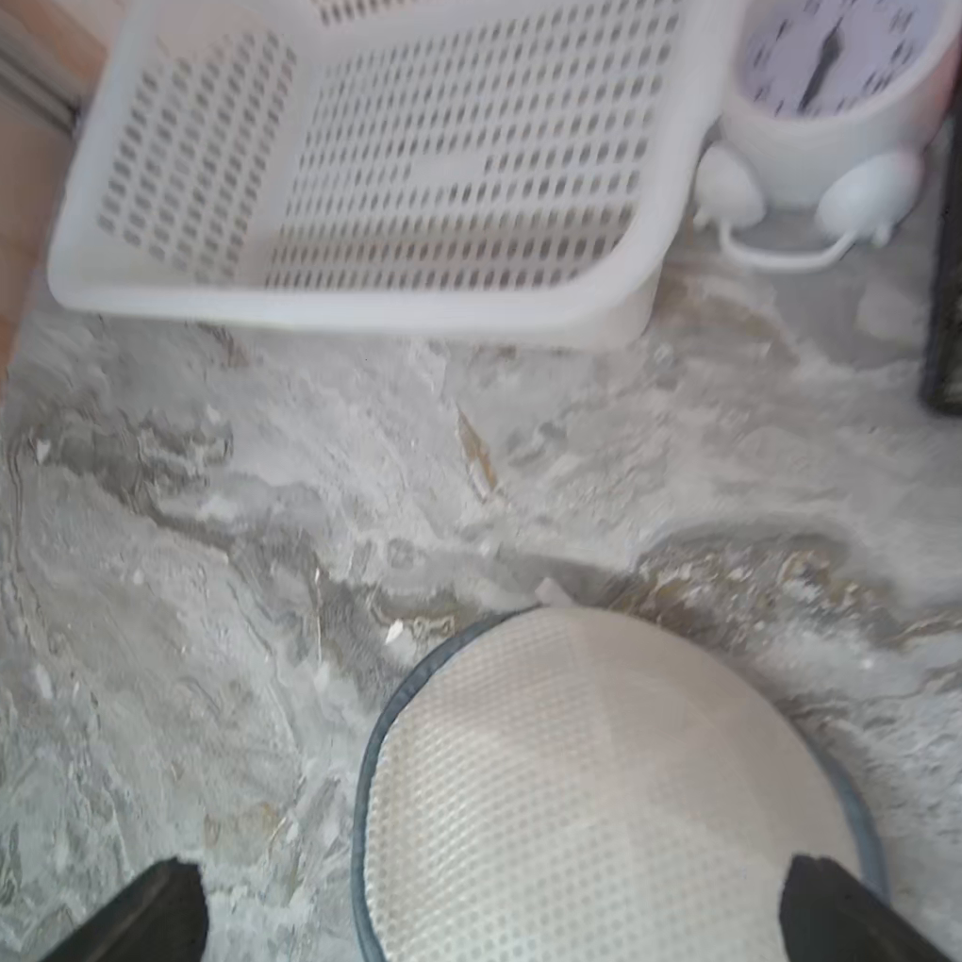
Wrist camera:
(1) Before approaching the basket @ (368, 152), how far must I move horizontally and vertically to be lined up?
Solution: left 8.5 cm and up 10.9 cm
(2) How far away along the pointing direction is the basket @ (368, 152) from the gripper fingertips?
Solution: about 39.0 cm
